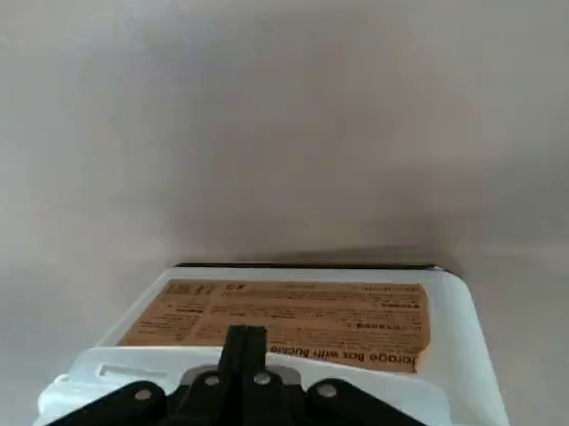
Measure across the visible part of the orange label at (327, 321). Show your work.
Real size ~ 15.3 cm
Opposite edges: (146, 309), (428, 329)
Size in the image = sqrt((428 - 146)**2 + (329 - 309)**2) = 283 px
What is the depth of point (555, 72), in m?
0.167
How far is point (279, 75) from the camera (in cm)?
19.9
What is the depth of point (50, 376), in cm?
40.5
